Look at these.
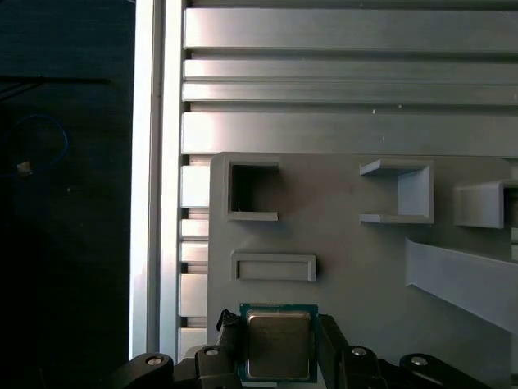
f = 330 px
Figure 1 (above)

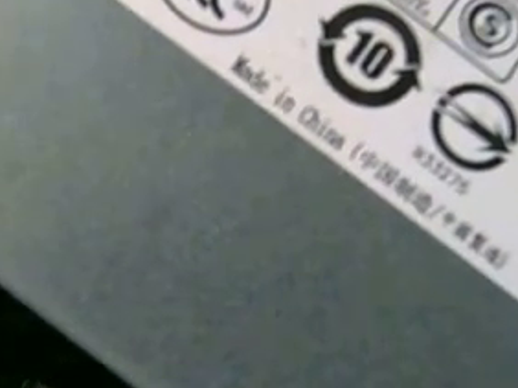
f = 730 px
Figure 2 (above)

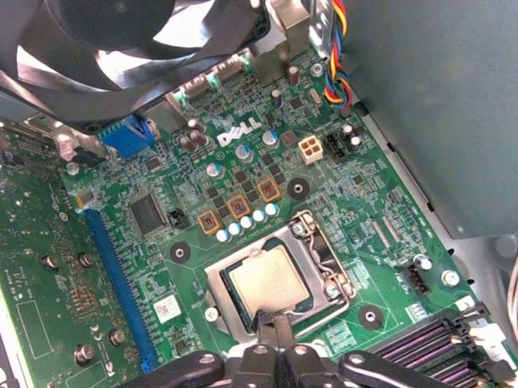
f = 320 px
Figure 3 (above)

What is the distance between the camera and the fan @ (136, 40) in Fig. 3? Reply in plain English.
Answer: 0.112 metres or so.
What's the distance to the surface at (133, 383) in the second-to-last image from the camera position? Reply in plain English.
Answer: Roughly 0.043 metres from the viewpoint.
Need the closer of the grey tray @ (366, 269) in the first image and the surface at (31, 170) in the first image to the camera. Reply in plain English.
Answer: Looks like the grey tray @ (366, 269) in the first image.
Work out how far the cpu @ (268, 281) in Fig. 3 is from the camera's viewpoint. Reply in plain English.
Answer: The cpu @ (268, 281) in Fig. 3 sits about 0.166 metres away.
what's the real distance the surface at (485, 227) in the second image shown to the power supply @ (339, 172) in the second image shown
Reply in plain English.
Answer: Straight line: 0.010 metres.
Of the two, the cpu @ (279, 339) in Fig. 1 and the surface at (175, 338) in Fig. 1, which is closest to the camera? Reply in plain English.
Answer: It looks like the cpu @ (279, 339) in Fig. 1 is nearer.
